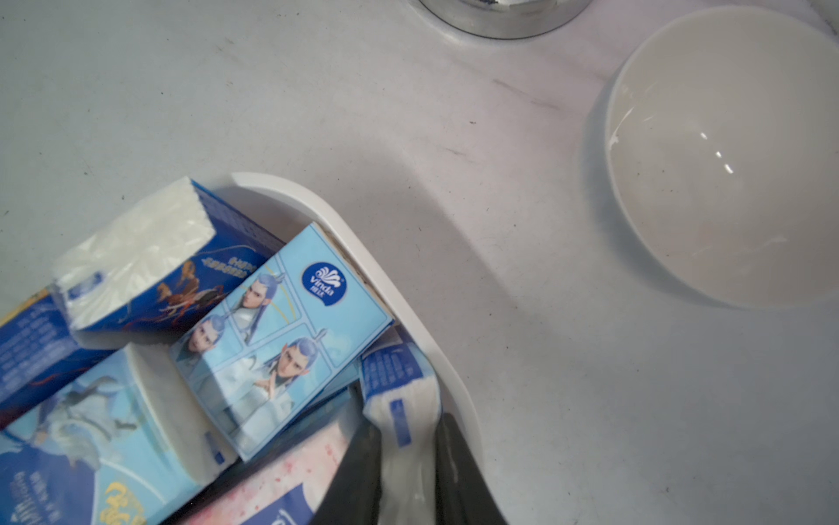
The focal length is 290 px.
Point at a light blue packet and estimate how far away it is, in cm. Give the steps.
Location: (281, 335)
Edges: (237, 288), (322, 392)
Size in pixels = √((322 - 237)² + (392 - 288)²) = 134 px
Actual size ≈ 5.1 cm
Distance from the camera = focal length · actual size / size in pixels = 290 · 5.1 / 134 = 11.0 cm
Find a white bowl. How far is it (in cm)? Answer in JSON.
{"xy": [727, 158], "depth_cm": 18.5}
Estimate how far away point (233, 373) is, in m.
0.110
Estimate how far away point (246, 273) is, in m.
0.120
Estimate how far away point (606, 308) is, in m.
0.175
